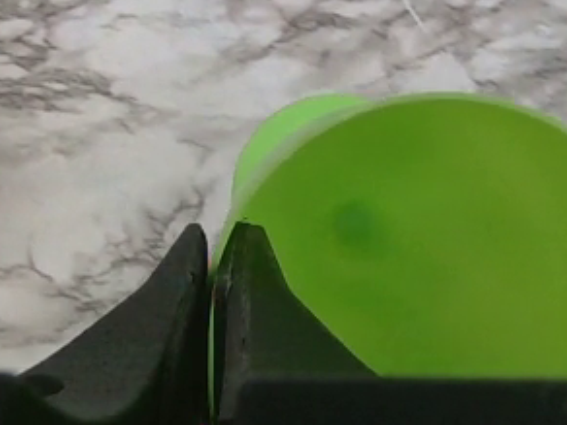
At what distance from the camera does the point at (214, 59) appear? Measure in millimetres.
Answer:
~408 millimetres
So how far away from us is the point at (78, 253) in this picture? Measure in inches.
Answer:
~15.7 inches
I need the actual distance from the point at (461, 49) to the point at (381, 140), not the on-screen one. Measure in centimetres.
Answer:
~27.1 centimetres
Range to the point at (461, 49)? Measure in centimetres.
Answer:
~42.9 centimetres
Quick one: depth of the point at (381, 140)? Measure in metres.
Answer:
~0.180 metres
